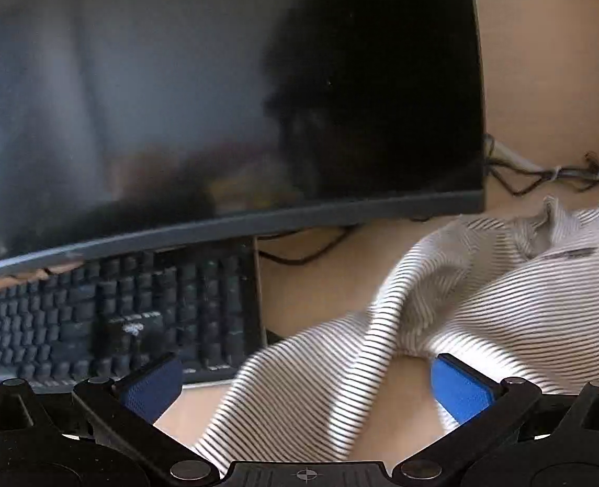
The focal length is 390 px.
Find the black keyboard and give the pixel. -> (94, 318)
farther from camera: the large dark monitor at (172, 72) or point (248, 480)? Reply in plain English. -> The large dark monitor at (172, 72) is farther.
